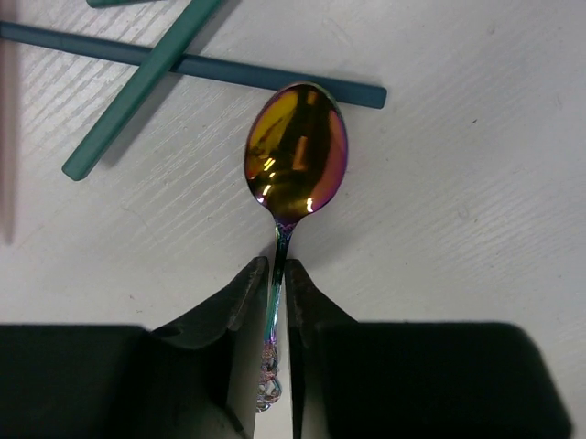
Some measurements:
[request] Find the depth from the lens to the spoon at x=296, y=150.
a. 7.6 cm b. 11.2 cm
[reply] b.
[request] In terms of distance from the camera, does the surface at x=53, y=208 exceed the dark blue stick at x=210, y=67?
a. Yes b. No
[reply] a.
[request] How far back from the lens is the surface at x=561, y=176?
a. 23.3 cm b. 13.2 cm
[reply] b.
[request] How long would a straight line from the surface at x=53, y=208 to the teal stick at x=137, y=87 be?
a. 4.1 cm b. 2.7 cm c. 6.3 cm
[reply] c.
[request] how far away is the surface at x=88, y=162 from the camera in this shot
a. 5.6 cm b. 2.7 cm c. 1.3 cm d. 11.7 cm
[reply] d.
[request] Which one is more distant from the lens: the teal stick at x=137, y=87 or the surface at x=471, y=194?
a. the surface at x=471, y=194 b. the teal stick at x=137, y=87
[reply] a.
